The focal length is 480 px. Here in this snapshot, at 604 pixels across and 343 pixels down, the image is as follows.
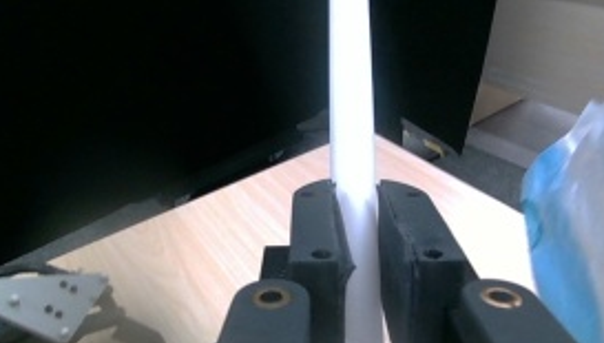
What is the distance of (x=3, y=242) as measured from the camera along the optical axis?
1434 mm

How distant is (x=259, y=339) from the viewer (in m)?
0.060

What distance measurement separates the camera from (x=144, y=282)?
1.632ft

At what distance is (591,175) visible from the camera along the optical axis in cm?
16.4

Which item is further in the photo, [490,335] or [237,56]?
[237,56]

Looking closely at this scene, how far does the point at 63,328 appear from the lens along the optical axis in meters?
0.303

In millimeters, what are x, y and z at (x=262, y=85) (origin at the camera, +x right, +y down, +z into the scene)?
(-140, -304, 1722)

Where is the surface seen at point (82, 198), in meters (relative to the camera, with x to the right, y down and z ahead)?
(-0.684, 0.084, 1.516)

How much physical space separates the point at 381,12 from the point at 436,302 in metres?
1.727

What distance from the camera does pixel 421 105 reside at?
1.707m

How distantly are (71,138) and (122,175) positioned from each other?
0.211 m

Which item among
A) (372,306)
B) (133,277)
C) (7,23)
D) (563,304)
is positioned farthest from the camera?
(7,23)

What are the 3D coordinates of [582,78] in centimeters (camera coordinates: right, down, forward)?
(91.0, -30.0, 154.1)

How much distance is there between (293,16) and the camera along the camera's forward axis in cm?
166.6

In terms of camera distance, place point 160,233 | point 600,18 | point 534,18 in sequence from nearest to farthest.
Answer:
point 160,233 → point 600,18 → point 534,18

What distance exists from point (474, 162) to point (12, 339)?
182.3 cm

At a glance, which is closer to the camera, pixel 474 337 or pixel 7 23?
pixel 474 337

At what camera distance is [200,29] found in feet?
4.875

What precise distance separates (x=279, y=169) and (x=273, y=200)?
0.070 metres

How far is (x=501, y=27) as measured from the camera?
1.736 metres

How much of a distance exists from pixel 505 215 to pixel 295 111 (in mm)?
1396

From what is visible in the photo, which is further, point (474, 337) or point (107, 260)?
point (107, 260)

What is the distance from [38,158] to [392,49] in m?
1.188
